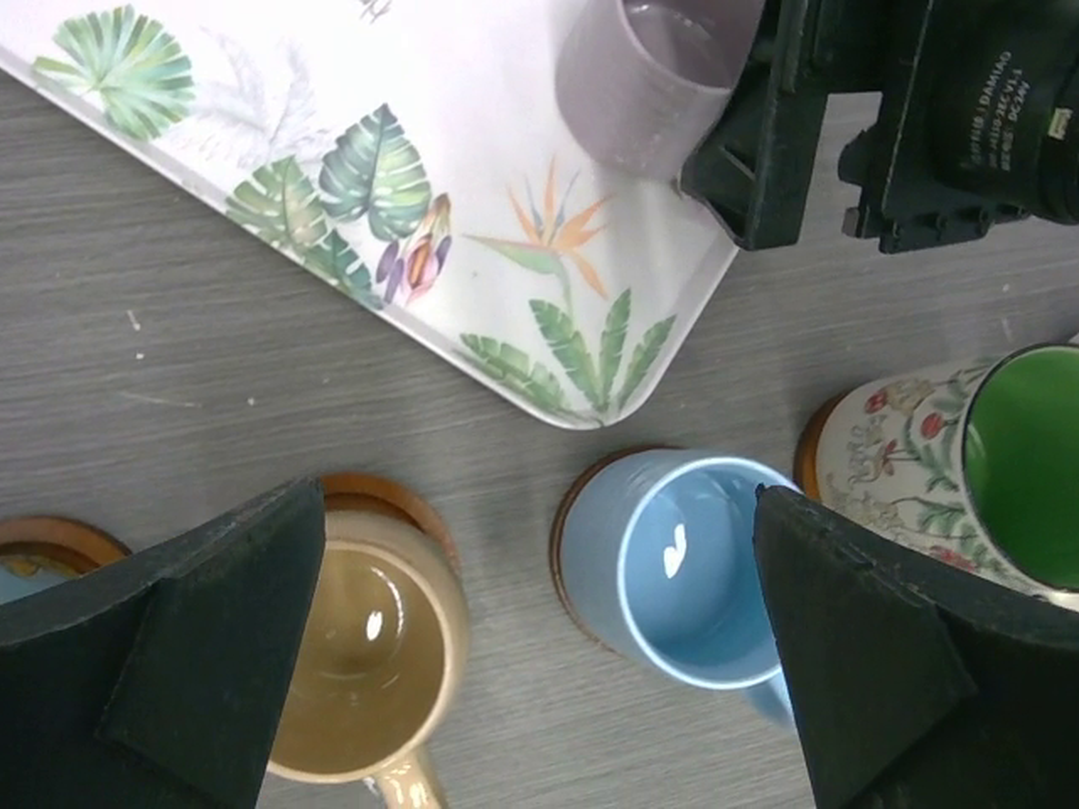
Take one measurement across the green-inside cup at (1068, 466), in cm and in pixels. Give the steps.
Real span ≈ 9.9 cm
Endpoints: (1068, 346), (1068, 589)
Apparent span = 589 - 346 = 243 px
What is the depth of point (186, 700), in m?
0.093
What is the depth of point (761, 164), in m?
0.234
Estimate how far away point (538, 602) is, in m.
0.367
